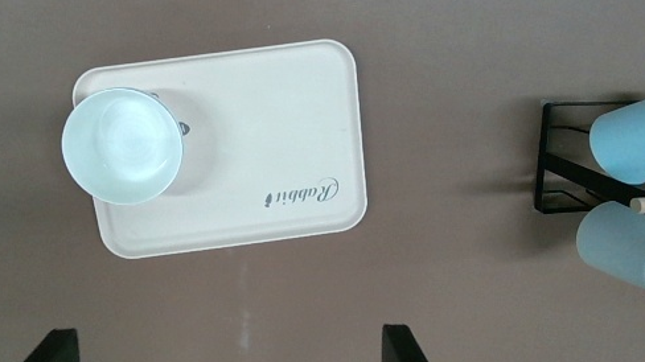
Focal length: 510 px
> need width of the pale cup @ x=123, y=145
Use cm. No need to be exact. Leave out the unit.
12
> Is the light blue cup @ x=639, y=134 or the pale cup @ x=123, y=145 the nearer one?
light blue cup
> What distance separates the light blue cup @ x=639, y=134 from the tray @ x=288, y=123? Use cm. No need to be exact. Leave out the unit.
33
